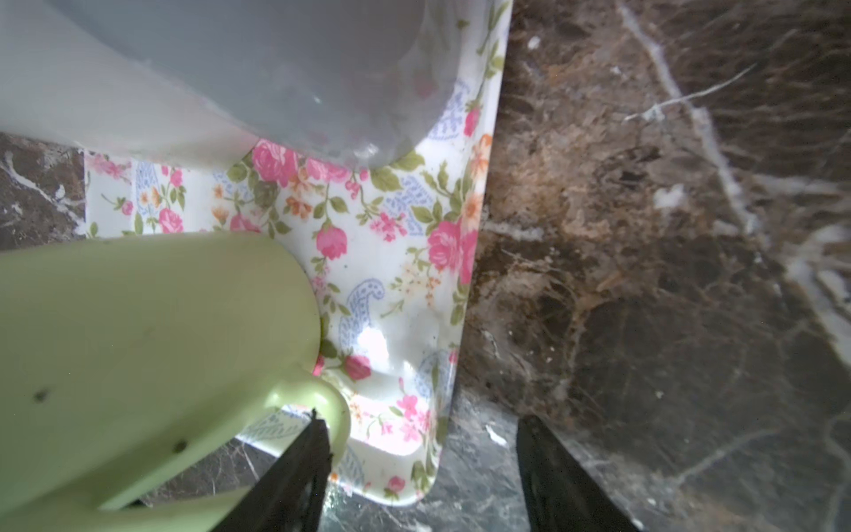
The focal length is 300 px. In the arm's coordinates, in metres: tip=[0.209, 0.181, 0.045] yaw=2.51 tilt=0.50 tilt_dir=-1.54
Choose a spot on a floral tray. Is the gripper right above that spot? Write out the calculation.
Floral tray: at (379, 231)
Going straight down, the gripper lands at: (436, 404)
Gap right in the image ≈ -0.028 m
Gap up in the image ≈ 0.060 m
Image right, in the arm's axes = (cos(yaw), sin(yaw)) = (cos(2.51), sin(2.51)) = (-0.807, 0.590)
Image up, in the arm's axes = (-sin(yaw), cos(yaw)) = (-0.590, -0.807)
Move = gap right × image right + gap up × image up = -0.028 × (-0.807, 0.590) + 0.060 × (-0.590, -0.807) = (-0.013, -0.065) m
Goal = tip + move = (0.209, 0.181) + (-0.013, -0.065) = (0.196, 0.116) m
Distance to move = √((-0.013)² + (-0.065)²) = 0.066 m
Lined up (within 0.02 m)? 0.066 ≥ 0.02, so no
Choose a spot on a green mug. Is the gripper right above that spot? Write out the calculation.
Green mug: at (161, 335)
Going straight down, the gripper lands at: (436, 404)
Gap right in the image ≈ -0.063 m
Gap up in the image ≈ 0.034 m
Image right, in the arm's axes = (cos(yaw), sin(yaw)) = (cos(2.51), sin(2.51)) = (-0.807, 0.590)
Image up, in the arm's axes = (-sin(yaw), cos(yaw)) = (-0.590, -0.807)
Move = gap right × image right + gap up × image up = -0.063 × (-0.807, 0.590) + 0.034 × (-0.590, -0.807) = (0.031, -0.065) m
Goal = tip + move = (0.209, 0.181) + (0.031, -0.065) = (0.240, 0.116) m
Distance to move = √(0.031² + (-0.065)²) = 0.072 m
Lined up (within 0.02 m)? 0.072 ≥ 0.02, so no
